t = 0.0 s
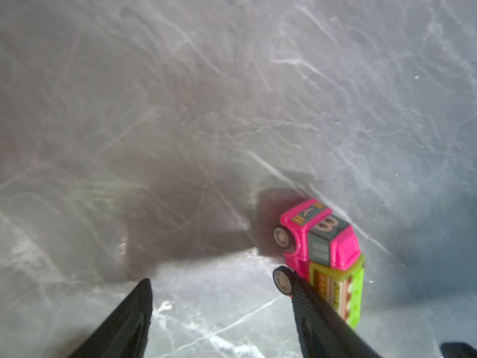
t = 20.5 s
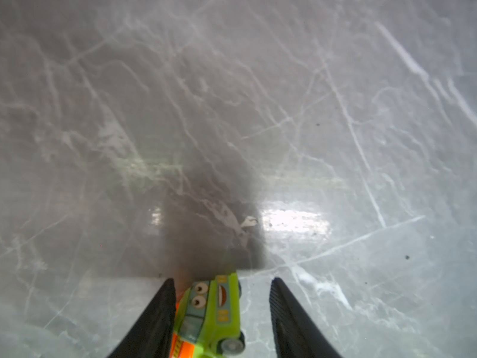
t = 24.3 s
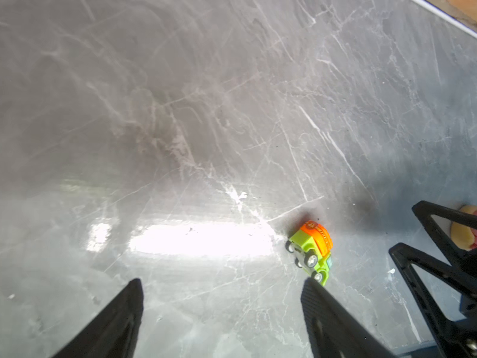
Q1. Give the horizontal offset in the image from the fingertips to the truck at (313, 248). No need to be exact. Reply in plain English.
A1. The left/right displacement of the truck at (313, 248) relative to the tool tip is 8 centimeters right.

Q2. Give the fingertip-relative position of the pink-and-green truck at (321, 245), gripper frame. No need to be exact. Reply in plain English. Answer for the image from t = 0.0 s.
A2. For the tool tip to get to the pink-and-green truck at (321, 245), move it 4 centimeters right, 2 centimeters up and 0 centimeters forward.

